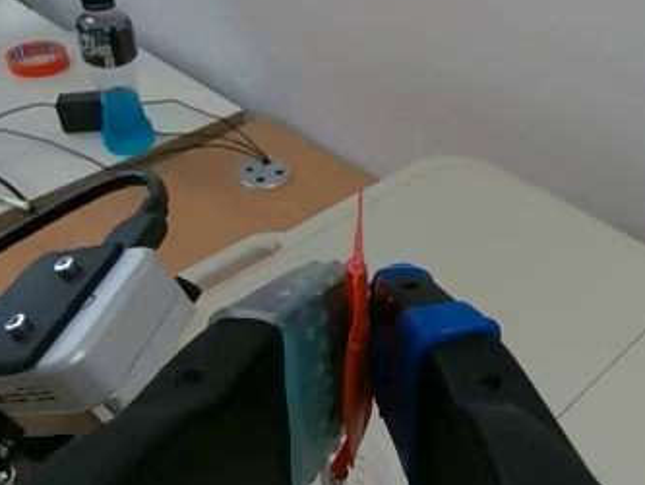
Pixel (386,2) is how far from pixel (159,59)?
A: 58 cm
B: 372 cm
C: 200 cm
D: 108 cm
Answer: A: 58 cm
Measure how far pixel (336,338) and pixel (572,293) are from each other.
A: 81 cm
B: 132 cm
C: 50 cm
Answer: C: 50 cm
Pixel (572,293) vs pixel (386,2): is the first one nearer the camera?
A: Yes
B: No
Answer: A: Yes
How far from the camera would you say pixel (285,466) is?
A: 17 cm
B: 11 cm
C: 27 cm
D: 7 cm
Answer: B: 11 cm
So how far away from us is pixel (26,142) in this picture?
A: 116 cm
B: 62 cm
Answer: A: 116 cm
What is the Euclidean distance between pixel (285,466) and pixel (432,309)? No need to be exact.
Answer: 3 cm
